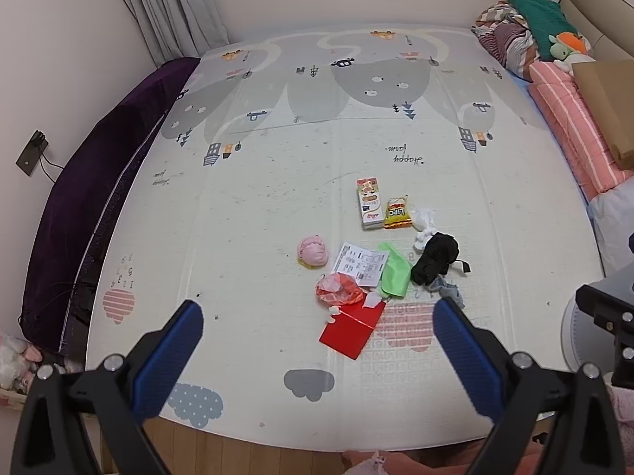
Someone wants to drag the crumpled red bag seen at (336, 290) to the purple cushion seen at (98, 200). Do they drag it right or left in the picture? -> left
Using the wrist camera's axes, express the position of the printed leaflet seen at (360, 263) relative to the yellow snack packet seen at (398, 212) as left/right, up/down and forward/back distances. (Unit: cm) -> left: 9.6 centimeters / down: 11.7 centimeters / back: 2.4 centimeters
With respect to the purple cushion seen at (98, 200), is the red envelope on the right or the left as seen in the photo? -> right
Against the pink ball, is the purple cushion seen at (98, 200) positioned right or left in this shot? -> left
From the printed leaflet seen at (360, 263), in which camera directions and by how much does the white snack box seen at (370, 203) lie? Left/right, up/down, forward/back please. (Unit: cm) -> right: 2.9 centimeters / up: 13.9 centimeters / forward: 3.0 centimeters
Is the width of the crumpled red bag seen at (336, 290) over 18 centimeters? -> no
